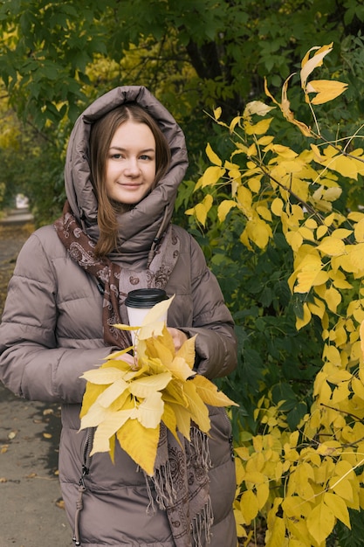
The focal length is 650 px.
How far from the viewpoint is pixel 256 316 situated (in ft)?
9.50

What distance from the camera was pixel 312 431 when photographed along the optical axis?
7.63ft

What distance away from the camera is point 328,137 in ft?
9.04

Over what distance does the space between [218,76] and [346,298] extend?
3.53 meters

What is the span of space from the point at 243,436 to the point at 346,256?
1.42m

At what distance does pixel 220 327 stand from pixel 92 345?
0.44 m

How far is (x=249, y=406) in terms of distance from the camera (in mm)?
3059

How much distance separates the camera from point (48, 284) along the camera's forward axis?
5.84 ft

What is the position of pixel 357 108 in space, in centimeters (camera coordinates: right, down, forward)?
(88, -83, 324)

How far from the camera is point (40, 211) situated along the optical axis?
17406mm

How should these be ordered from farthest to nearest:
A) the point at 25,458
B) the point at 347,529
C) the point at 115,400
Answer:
the point at 25,458, the point at 347,529, the point at 115,400

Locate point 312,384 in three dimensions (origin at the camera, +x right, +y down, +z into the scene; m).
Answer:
(0.63, 0.54, 3.14)

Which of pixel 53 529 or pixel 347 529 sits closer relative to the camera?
pixel 347 529

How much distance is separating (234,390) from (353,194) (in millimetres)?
1123

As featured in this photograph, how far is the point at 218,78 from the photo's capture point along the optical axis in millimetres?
5500

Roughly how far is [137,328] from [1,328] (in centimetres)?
64

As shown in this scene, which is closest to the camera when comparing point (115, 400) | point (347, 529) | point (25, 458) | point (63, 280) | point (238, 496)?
point (115, 400)

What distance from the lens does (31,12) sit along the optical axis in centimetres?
402

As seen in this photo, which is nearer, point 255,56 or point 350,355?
point 350,355

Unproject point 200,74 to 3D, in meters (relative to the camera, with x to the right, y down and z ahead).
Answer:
(0.18, -1.92, 6.24)

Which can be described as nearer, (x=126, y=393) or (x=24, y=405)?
(x=126, y=393)

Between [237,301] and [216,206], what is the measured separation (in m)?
0.52

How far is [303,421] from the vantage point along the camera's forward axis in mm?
2408
